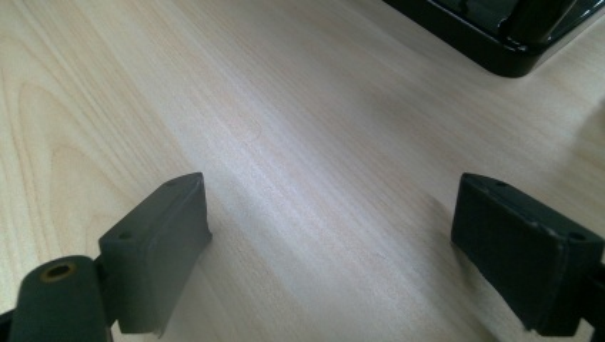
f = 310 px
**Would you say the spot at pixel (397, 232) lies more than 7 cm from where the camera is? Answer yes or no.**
yes

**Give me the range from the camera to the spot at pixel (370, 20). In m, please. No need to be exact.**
0.15 m

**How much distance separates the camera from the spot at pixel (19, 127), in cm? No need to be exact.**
13 cm

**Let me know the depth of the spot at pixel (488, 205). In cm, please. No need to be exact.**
7 cm

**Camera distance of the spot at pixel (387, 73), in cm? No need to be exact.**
14 cm

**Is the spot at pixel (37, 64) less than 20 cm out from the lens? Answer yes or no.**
yes

